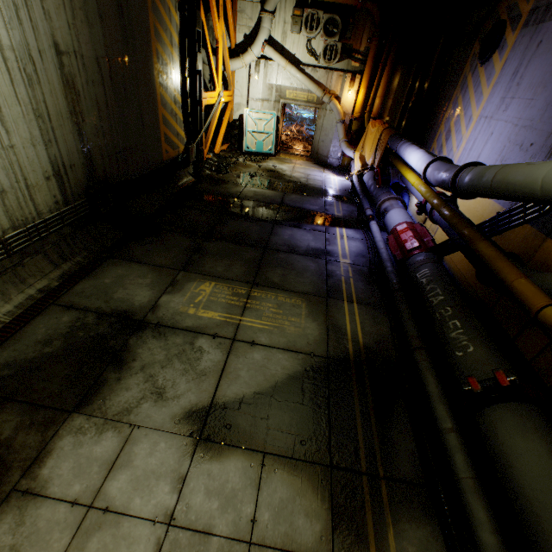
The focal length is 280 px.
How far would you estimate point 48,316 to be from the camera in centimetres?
423

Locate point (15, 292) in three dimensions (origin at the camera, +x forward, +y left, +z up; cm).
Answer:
(436, 412, -27)

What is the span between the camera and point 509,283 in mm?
3475

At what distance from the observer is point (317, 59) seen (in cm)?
1281

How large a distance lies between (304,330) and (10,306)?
4.59m

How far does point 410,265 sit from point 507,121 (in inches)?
137

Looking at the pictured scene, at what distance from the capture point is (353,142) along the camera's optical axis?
45.6ft

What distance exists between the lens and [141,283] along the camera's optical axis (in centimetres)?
514

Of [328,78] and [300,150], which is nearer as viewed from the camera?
[328,78]

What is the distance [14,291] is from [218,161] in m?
9.94

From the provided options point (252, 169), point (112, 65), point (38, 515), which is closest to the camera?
point (38, 515)

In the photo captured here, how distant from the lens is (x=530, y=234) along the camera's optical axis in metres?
4.59

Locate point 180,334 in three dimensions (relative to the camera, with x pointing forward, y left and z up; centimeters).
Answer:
(429, 148, -90)

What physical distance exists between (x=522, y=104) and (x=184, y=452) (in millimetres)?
8106

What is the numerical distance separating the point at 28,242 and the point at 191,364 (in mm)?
3445

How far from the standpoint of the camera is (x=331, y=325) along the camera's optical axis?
16.0ft

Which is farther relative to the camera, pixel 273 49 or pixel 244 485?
pixel 273 49

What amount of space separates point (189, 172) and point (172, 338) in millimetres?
7825

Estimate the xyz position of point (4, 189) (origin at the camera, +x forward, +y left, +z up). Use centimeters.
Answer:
(404, 397, 127)

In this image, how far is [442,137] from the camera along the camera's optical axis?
327 inches

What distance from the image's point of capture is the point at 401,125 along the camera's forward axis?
12367 millimetres

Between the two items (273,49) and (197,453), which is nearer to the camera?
(197,453)

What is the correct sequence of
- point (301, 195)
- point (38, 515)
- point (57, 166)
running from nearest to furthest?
point (38, 515) < point (57, 166) < point (301, 195)
